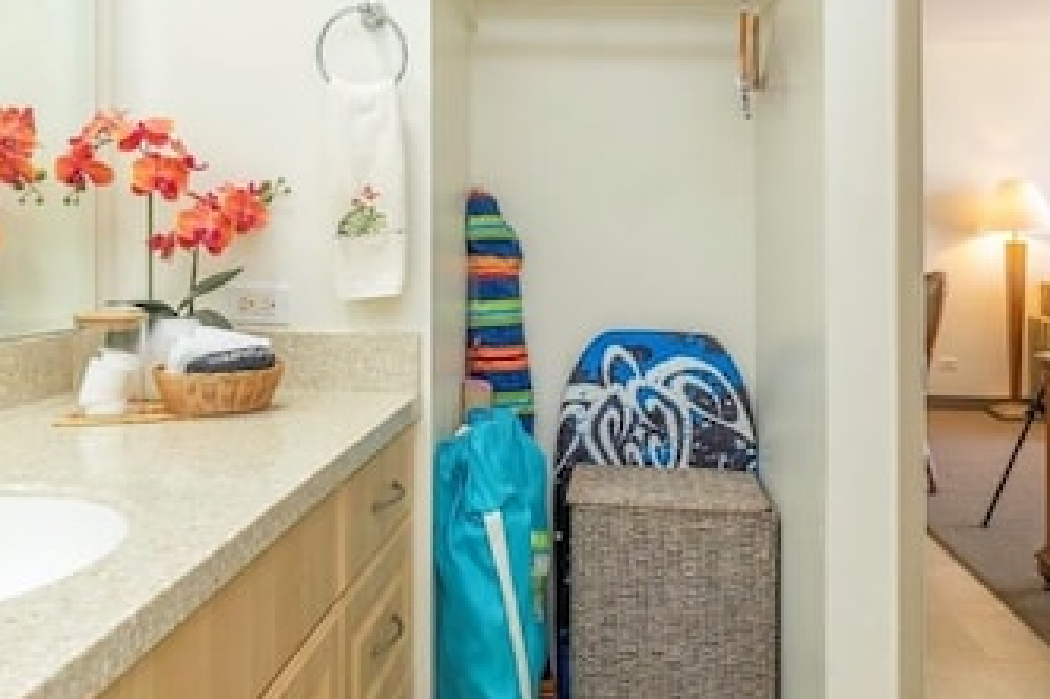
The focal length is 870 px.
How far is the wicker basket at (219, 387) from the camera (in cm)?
145.4
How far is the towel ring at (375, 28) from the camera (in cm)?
176.2
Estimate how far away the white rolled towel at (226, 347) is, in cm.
148.0
